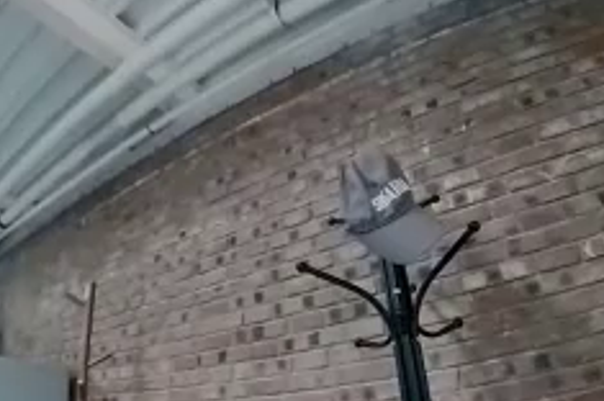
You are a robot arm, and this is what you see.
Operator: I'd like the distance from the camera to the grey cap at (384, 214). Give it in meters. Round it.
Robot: ~0.65m
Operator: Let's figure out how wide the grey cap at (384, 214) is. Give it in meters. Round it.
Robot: ~0.12m
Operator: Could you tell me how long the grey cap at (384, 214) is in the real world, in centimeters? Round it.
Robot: ~21cm
